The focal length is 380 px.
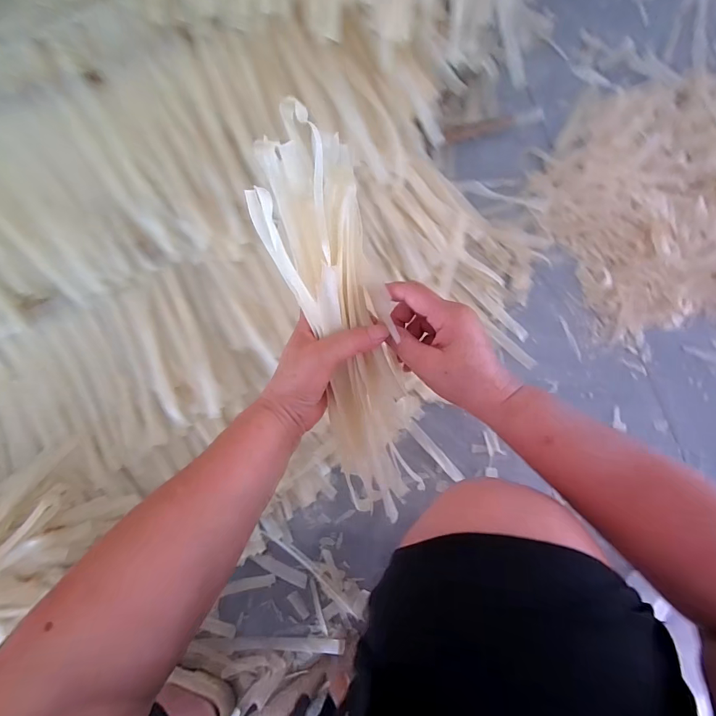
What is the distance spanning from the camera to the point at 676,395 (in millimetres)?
564

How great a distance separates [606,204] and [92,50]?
2.518 ft

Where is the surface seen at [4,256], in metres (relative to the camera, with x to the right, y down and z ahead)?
(-0.541, -0.155, 0.580)

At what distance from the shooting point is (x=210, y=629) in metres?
0.58

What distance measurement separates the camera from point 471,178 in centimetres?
63.2

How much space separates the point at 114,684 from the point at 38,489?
537 mm

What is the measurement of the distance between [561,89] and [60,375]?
952 millimetres

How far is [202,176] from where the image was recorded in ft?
1.88

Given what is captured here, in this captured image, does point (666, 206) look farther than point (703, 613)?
Yes

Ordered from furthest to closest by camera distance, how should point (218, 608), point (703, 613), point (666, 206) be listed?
point (218, 608)
point (666, 206)
point (703, 613)

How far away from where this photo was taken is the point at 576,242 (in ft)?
1.97

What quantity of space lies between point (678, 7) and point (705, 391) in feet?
2.09

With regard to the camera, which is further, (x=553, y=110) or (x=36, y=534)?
(x=553, y=110)

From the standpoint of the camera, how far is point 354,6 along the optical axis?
49.9cm

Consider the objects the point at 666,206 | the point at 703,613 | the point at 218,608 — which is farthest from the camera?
the point at 218,608

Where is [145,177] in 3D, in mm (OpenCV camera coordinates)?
(-313, -267, 560)

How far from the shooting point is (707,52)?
2.017 ft

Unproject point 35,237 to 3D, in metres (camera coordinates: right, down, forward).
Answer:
(-0.481, -0.179, 0.565)

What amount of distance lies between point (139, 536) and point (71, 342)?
523 mm

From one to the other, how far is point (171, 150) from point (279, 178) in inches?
15.30

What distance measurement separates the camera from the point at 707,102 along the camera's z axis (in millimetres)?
587

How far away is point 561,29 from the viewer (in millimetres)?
648

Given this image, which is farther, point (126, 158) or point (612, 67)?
point (612, 67)
